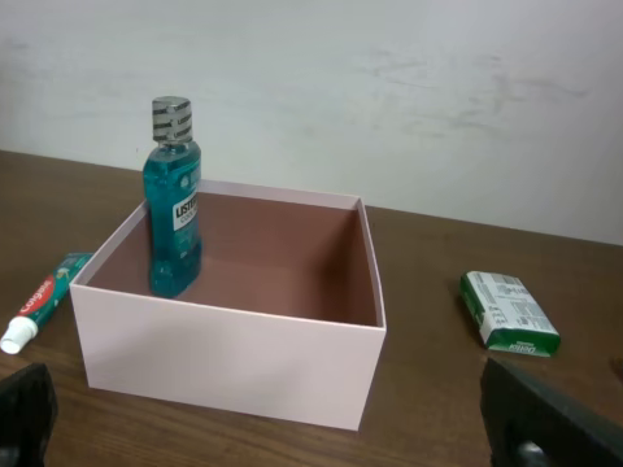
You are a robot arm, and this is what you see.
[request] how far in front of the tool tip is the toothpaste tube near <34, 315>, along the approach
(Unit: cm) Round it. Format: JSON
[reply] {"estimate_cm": 21}
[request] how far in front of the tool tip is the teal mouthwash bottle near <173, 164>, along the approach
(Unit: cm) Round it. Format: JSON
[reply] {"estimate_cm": 25}
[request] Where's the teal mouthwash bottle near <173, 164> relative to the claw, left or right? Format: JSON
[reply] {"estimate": "left"}
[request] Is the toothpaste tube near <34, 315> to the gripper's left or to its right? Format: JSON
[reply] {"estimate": "left"}
